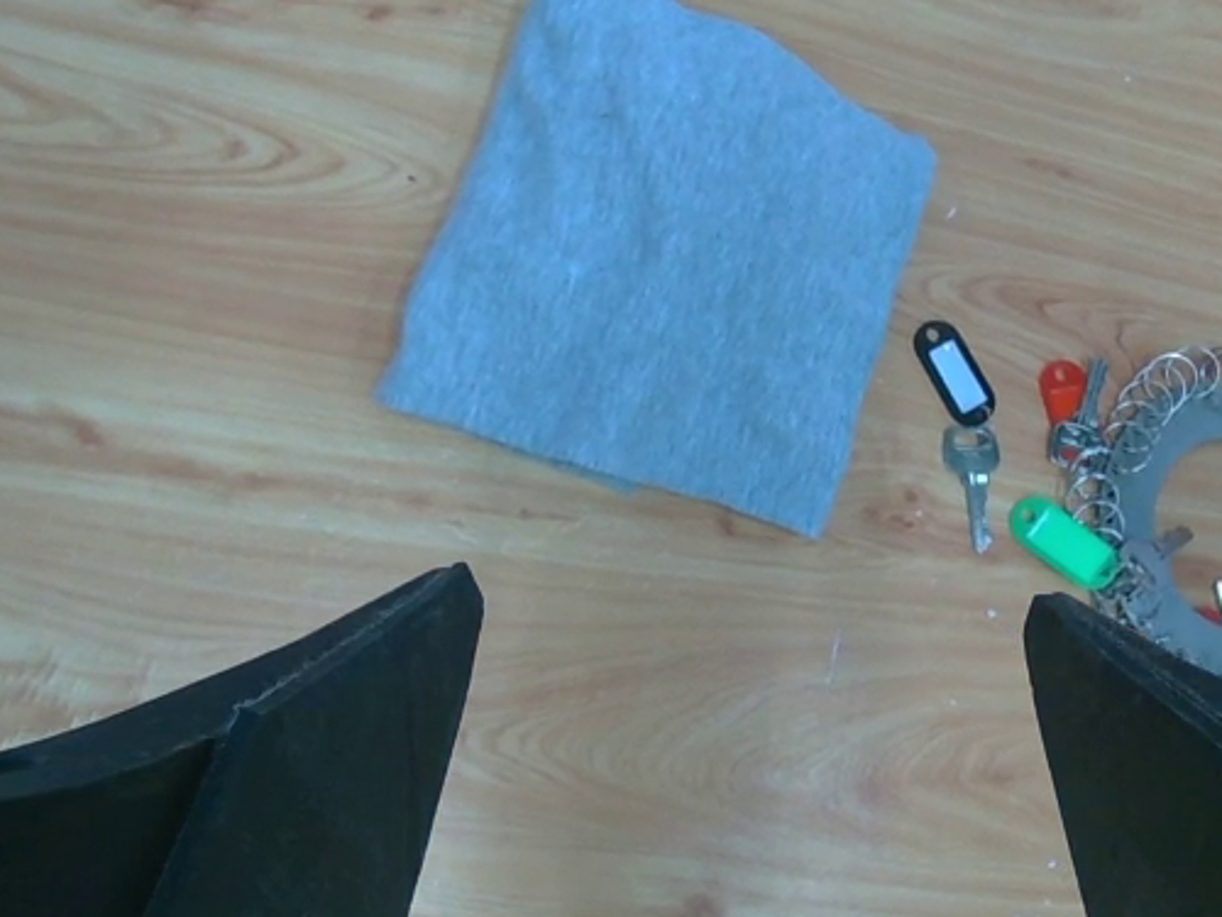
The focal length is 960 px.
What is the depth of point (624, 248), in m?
0.34
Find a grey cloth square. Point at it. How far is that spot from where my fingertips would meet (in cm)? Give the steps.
Where the fingertips would meet: pixel (746, 602), depth ≈ 14.9 cm
Grey cloth square: pixel (651, 301), depth ≈ 34.3 cm
Ahead = object depth − fingertip depth = 34.3 − 14.9 = 19.4 cm
Right of the fingertips ≈ -3.5 cm
Down from the fingertips ≈ -8.3 cm
Total distance = √(ahead² + right² + down²) = √(19.4² + (-3.5)² + (-8.3)²) = 21.4 cm
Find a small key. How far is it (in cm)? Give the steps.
Pixel: (971, 451)
Edge pixels: (971, 429), (971, 544)
Apparent span = 544 − 429 = 115 px
Actual span ≈ 4.8 cm
Depth = focal length × actual span ÷ apparent span = 960 × 4.8 ÷ 115 = 40.1 cm
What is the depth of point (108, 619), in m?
0.31
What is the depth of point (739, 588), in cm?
36.7
